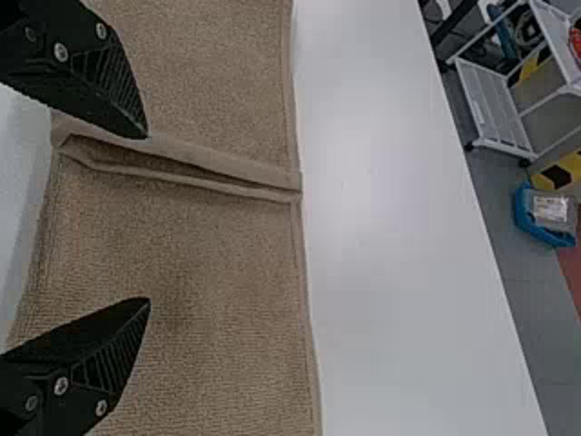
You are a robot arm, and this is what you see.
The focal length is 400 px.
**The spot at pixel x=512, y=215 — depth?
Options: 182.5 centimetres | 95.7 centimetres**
182.5 centimetres

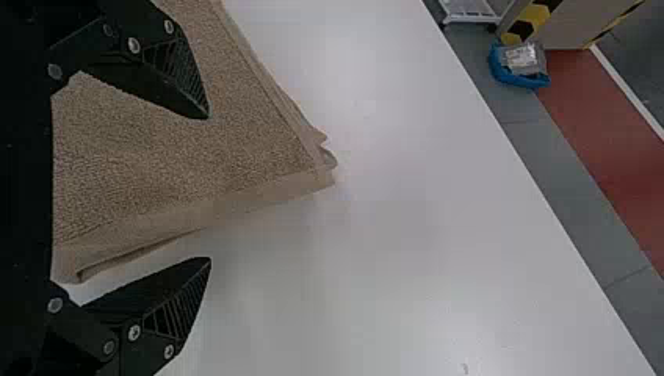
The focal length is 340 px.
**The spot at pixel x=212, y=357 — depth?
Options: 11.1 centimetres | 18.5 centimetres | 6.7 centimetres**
18.5 centimetres

